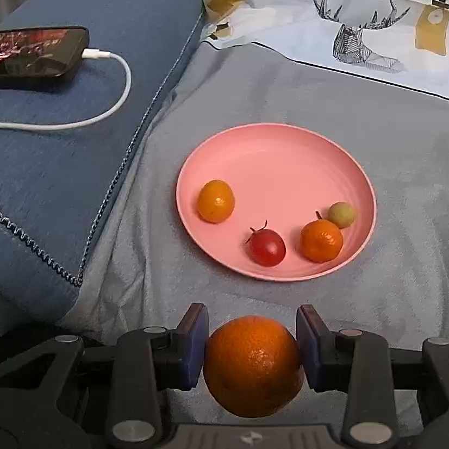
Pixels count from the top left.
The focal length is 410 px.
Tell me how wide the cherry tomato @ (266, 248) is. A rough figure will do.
4 cm.
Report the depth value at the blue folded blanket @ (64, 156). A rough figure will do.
27 cm.
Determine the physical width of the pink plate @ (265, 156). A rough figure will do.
20 cm.
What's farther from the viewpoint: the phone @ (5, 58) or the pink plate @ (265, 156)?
The pink plate.
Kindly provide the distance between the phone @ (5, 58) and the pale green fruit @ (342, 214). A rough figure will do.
33 cm.
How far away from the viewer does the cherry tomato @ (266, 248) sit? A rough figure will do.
35 cm.
